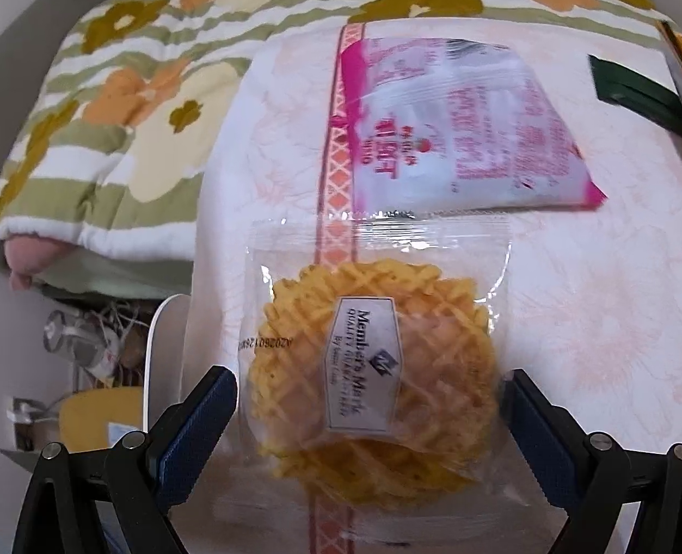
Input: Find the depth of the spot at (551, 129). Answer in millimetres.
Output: I'd estimate 107 millimetres.
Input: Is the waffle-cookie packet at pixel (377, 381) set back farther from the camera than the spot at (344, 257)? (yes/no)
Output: no
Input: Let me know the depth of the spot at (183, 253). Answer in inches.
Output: Depth: 16.4 inches.
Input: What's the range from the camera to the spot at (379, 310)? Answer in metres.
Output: Roughly 0.102 metres from the viewpoint.
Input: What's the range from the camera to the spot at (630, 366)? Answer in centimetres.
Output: 9.9 centimetres, roughly.
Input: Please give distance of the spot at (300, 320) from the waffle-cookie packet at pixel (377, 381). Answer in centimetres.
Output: 3.3 centimetres or so.
